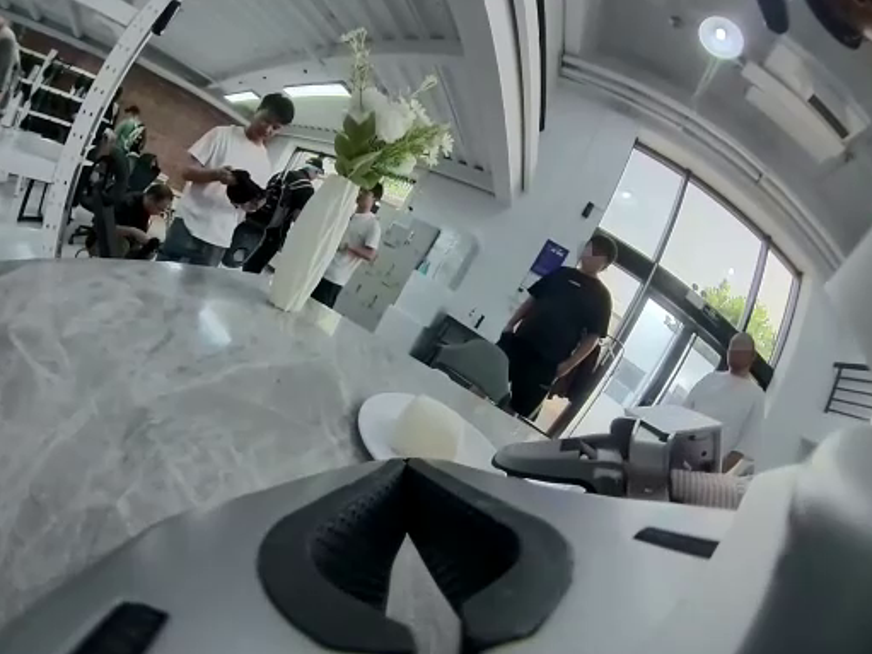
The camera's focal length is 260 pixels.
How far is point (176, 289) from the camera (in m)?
0.240
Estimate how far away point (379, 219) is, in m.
3.032
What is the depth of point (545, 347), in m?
1.534
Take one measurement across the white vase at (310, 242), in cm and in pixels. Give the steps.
Physical size ≈ 7.1 cm
Opposite edges: (289, 230), (334, 256)
Size in pixels = √((334 − 289)² + (256 − 230)²) = 52 px
